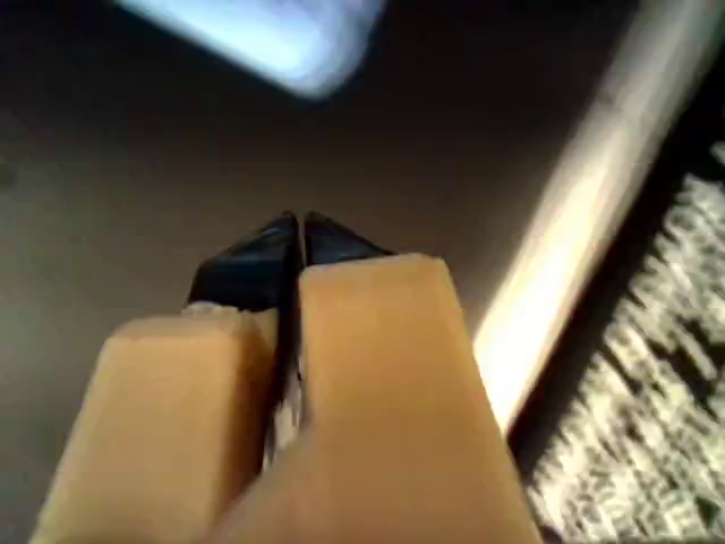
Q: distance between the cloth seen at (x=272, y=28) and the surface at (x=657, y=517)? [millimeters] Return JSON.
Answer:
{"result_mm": 421}
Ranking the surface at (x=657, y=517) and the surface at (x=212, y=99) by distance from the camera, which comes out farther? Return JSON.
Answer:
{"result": "surface at (x=657, y=517)"}
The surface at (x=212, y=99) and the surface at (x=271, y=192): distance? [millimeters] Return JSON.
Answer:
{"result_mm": 55}
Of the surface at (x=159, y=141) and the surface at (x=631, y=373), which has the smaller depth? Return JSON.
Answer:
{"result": "surface at (x=159, y=141)"}
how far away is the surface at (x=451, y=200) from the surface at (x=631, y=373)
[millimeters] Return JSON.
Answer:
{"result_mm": 205}
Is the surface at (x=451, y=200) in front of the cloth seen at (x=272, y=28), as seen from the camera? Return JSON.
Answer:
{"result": false}
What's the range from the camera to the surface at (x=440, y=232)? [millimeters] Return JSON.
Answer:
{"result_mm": 375}
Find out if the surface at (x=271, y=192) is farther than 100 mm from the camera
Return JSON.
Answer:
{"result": true}
